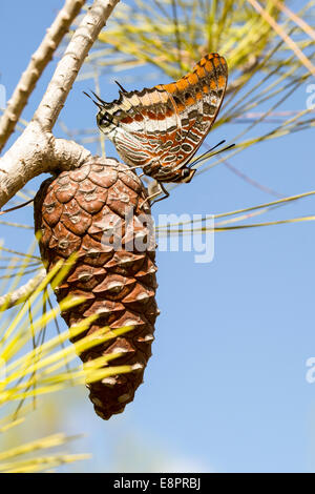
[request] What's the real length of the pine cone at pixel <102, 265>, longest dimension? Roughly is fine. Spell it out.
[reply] eight centimetres
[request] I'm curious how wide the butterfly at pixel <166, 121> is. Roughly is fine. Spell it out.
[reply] four centimetres
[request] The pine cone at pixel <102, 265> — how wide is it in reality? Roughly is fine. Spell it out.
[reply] four centimetres
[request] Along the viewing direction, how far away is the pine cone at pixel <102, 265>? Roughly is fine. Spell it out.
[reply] thirty-four centimetres
